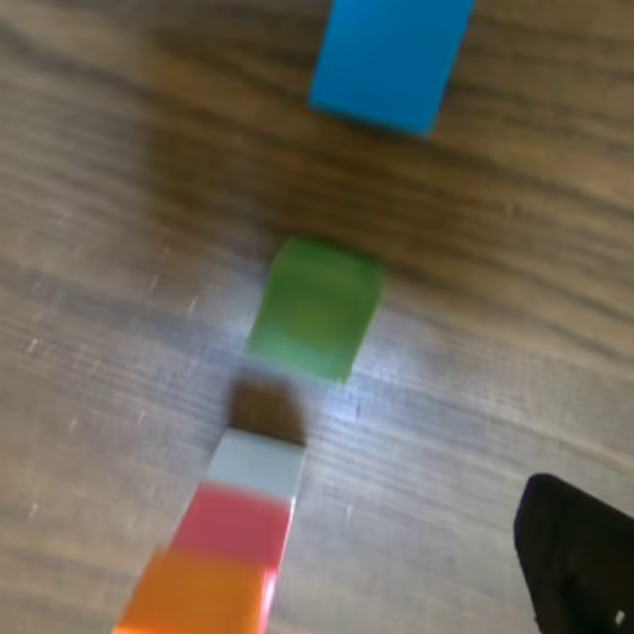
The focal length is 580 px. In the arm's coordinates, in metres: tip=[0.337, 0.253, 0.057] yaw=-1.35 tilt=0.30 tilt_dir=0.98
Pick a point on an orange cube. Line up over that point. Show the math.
Orange cube: at (203, 597)
Going straight down, the gripper lands at: (295, 362)
Gap right in the image ≈ -0.010 m
Gap up in the image ≈ -0.032 m
Image right, in the arm's axes = (cos(yaw), sin(yaw)) = (cos(-1.35), sin(-1.35)) = (0.219, -0.976)
Image up, in the arm's axes = (-sin(yaw), cos(yaw)) = (0.976, 0.219)
Move = gap right × image right + gap up × image up = -0.010 × (0.219, -0.976) + (-0.032) × (0.976, 0.219) = (-0.033, 0.003) m
Goal = tip + move = (0.337, 0.253) + (-0.033, 0.003) = (0.304, 0.256) m
Length of the move = √((-0.033)² + 0.003²) = 0.033 m
Lined up already (within 0.02 m)? 0.033 ≥ 0.02, so no
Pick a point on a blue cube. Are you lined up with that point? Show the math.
Blue cube: at (393, 64)
Going straight down, the gripper lands at: (295, 362)
Gap right in the image ≈ 0.020 m
Gap up in the image ≈ 0.075 m
Image right, in the arm's axes = (cos(yaw), sin(yaw)) = (cos(-1.35), sin(-1.35)) = (0.219, -0.976)
Image up, in the arm's axes = (-sin(yaw), cos(yaw)) = (0.976, 0.219)
Move = gap right × image right + gap up × image up = 0.020 × (0.219, -0.976) + 0.075 × (0.976, 0.219) = (0.078, -0.003) m
Goal = tip + move = (0.337, 0.253) + (0.078, -0.003) = (0.415, 0.250) m
Length of the move = √(0.078² + (-0.003)²) = 0.078 m
Lined up (within 0.02 m)? 0.078 ≥ 0.02, so no
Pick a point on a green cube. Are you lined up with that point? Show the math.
Green cube: at (316, 309)
Going straight down, the gripper lands at: (295, 362)
Gap right in the image ≈ 0.007 m
Gap up in the image ≈ 0.023 m
Image right, in the arm's axes = (cos(yaw), sin(yaw)) = (cos(-1.35), sin(-1.35)) = (0.219, -0.976)
Image up, in the arm's axes = (-sin(yaw), cos(yaw)) = (0.976, 0.219)
Move = gap right × image right + gap up × image up = 0.007 × (0.219, -0.976) + 0.023 × (0.976, 0.219) = (0.024, -0.002) m
Goal = tip + move = (0.337, 0.253) + (0.024, -0.002) = (0.361, 0.251) m
Length of the move = √(0.024² + (-0.002)²) = 0.024 m
Lined up (within 0.02 m)? 0.024 ≥ 0.02, so no
